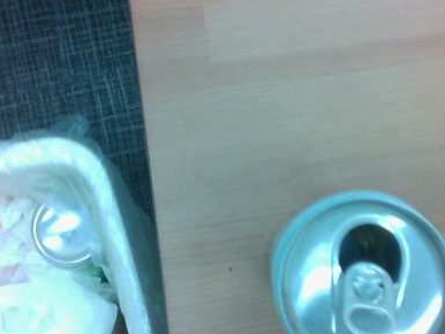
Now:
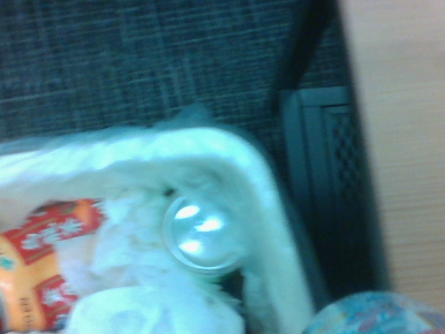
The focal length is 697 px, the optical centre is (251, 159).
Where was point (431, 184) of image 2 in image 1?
[199, 179]
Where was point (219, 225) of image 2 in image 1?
[75, 223]
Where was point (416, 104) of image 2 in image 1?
[186, 110]
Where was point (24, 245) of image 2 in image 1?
out of view
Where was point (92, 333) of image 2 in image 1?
out of view
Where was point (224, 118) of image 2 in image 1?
hidden
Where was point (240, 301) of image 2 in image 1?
hidden
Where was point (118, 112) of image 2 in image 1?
[58, 124]
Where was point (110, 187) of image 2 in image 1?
out of view
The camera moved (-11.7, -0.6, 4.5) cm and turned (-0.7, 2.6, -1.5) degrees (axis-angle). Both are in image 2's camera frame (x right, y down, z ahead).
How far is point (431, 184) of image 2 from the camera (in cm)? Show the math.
In image 1: (199, 179)
Lens distortion: small
Without the rotation = (199, 179) rotated by (0.7, -2.6, 1.5) degrees = (167, 169)
Shift in x = 167 - 431 = -264 px
Pixels from centre = 167 - 251 = -84 px
Depth = (focal length · move right - pixels from centre · move ahead) / shift = (697 · (-11.7) - (-84) · 4.5) / (-264) = (-8154.9 - (-378)) / (-264) = -7776.9 / (-264) = 29.5 cm
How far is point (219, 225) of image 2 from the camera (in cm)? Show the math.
In image 1: (75, 223)
Lens distortion: small
Without the rotation = (75, 223) rotated by (0.7, -2.6, 1.5) degrees = (40, 210)
Shift in x = 40 - 219 = -179 px
Pixels from centre = 40 - 251 = -211 px
Depth = (focal length · move right - pixels from centre · move ahead) / shift = (697 · (-11.7) - (-211) · 4.5) / (-179) = (-8154.9 - (-949.5)) / (-179) = -7205.4 / (-179) = 40.3 cm
